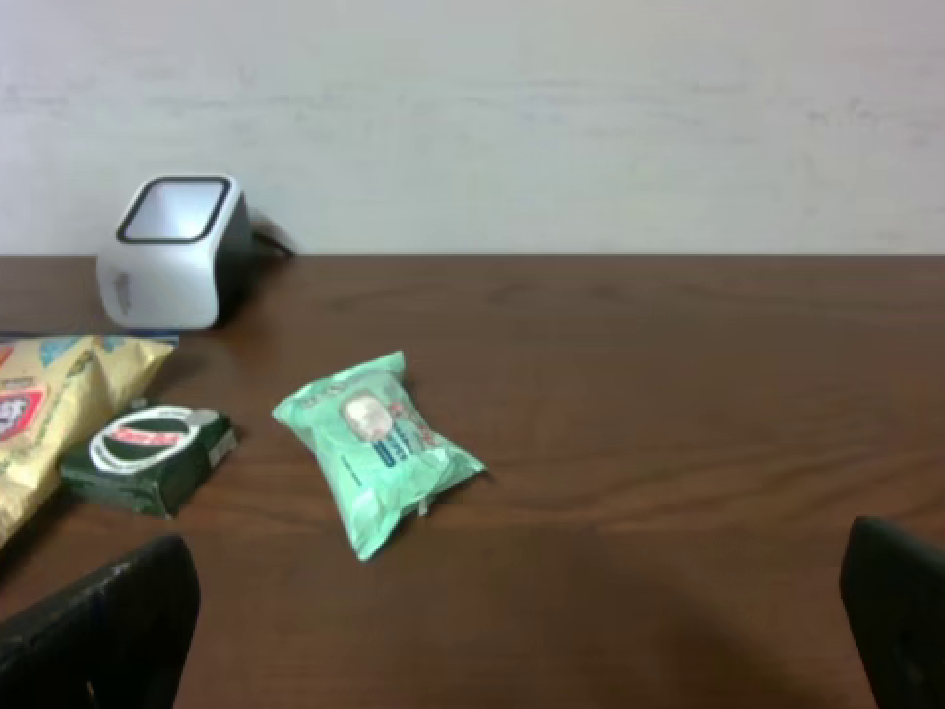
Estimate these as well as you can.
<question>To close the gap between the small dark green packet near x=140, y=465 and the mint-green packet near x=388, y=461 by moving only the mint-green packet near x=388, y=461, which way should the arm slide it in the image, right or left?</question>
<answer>left</answer>
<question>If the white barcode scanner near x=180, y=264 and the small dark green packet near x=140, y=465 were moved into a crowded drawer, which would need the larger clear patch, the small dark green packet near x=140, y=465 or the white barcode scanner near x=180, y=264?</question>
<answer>the white barcode scanner</answer>
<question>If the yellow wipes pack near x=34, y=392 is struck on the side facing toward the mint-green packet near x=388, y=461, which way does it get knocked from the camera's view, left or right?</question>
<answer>left</answer>
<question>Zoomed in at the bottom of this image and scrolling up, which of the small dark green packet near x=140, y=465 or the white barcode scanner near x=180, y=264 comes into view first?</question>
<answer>the small dark green packet</answer>
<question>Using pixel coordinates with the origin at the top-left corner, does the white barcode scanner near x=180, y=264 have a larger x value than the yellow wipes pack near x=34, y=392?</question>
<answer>yes</answer>
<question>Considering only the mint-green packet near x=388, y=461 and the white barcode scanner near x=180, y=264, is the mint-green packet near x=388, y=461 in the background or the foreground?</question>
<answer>the foreground</answer>
